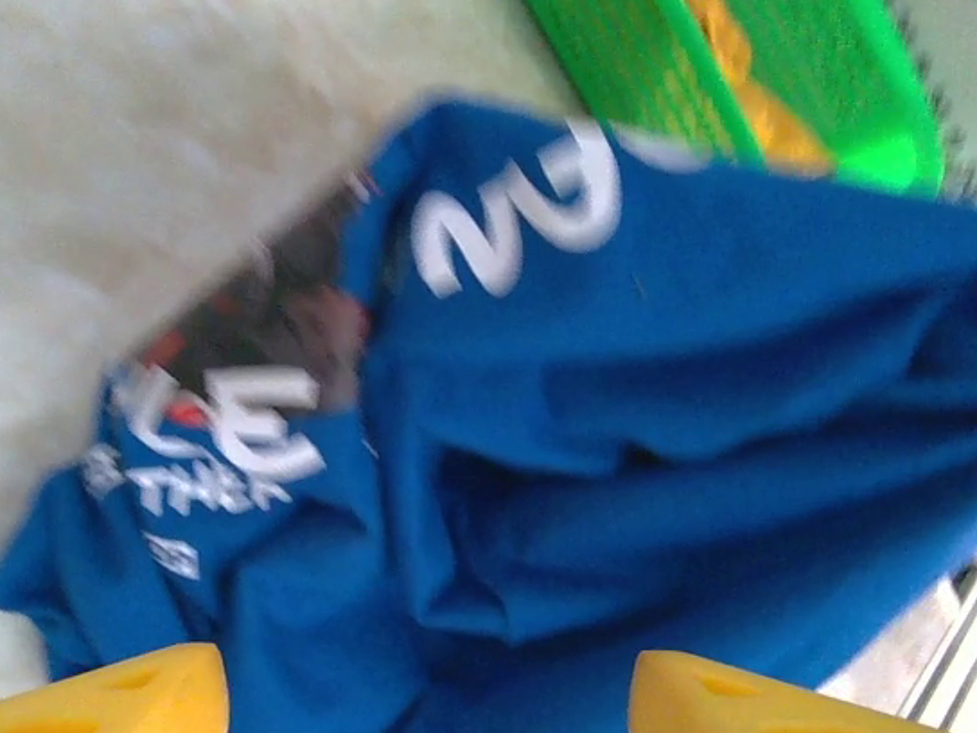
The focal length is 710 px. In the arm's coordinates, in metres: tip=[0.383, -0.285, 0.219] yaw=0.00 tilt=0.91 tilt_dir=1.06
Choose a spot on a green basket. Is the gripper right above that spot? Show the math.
Green basket: pixel (633, 47)
Going straight down, the gripper lands at: (131, 659)
Error right in the picture: about 0.211 m
Error up in the picture: about 0.327 m
Picture right, in the arm's axes = (cos(yaw), sin(yaw)) = (cos(0.00), sin(0.00)) = (1.000, 0.000)
Picture up, in the arm's axes = (-sin(yaw), cos(yaw)) = (0.000, 1.000)
Move = error right * picture right + error up * picture up = 0.211 * (1.000, 0.000) + 0.327 * (0.000, 1.000) = (0.211, 0.327) m
Goal = tip + move = (0.383, -0.285) + (0.211, 0.327) = (0.594, 0.042) m
Distance to move = sqrt(0.211^2 + 0.327^2) = 0.389 m
Lined up (within 0.02 m)? 0.389 >= 0.02, so no
